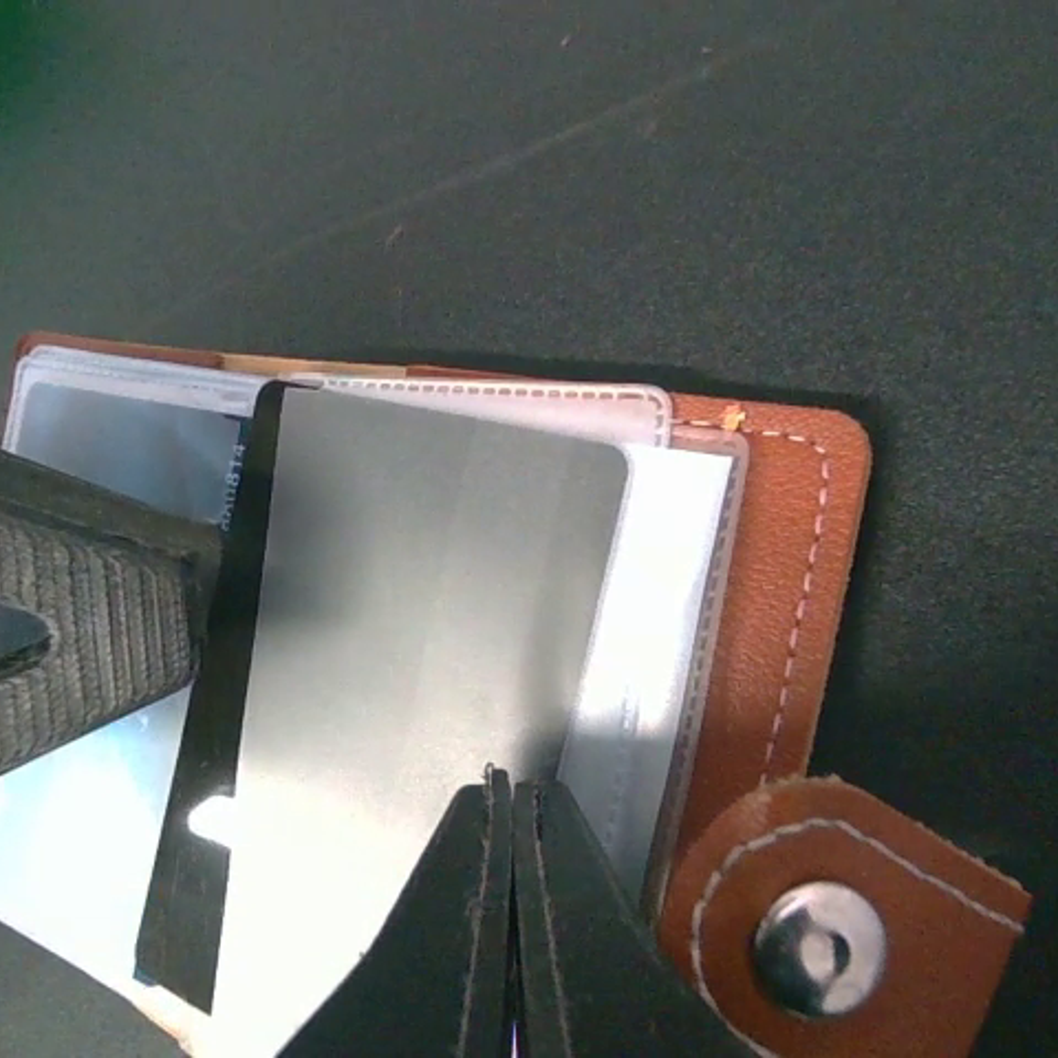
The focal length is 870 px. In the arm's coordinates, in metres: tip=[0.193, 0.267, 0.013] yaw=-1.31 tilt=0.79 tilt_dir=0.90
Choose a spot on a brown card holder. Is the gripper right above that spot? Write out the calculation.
Brown card holder: pixel (765, 649)
Spot straight below the gripper: (546, 821)
Offset right in the picture ≈ 0.028 m
Offset up in the picture ≈ 0.020 m
Picture right, in the arm's axes = (cos(yaw), sin(yaw)) = (cos(-1.31), sin(-1.31)) = (0.258, -0.966)
Picture up, in the arm's axes = (-sin(yaw), cos(yaw)) = (0.966, 0.258)
Move = offset right * picture right + offset up * picture up = 0.028 * (0.258, -0.966) + 0.020 * (0.966, 0.258) = (0.027, -0.022) m
Goal = tip + move = (0.193, 0.267) + (0.027, -0.022) = (0.220, 0.245) m
Length of the move = sqrt(0.027^2 + (-0.022)^2) = 0.035 m
Lined up (within 0.02 m)? 0.035 >= 0.02, so no
